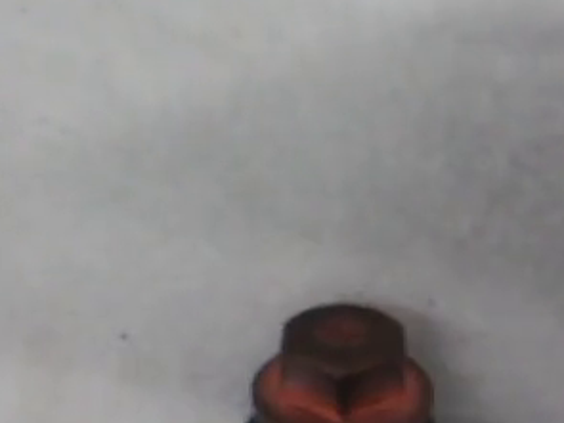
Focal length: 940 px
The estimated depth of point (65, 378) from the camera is 11.6 cm.
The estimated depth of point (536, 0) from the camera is 10.0 cm.
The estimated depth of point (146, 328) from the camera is 11.3 cm.
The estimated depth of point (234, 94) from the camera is 10.4 cm.
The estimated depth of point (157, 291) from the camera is 11.2 cm.
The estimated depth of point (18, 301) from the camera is 11.3 cm.
